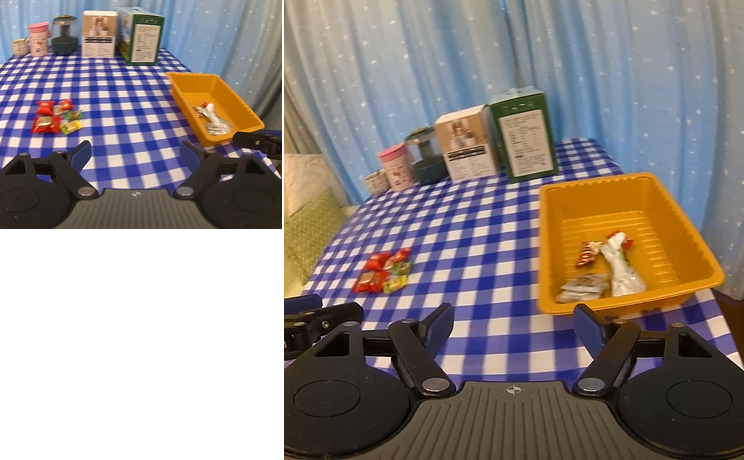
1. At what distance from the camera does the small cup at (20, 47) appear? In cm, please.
about 54 centimetres
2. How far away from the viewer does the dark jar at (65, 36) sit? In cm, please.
about 60 centimetres
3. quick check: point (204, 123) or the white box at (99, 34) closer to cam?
point (204, 123)
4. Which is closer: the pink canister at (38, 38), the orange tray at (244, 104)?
the orange tray
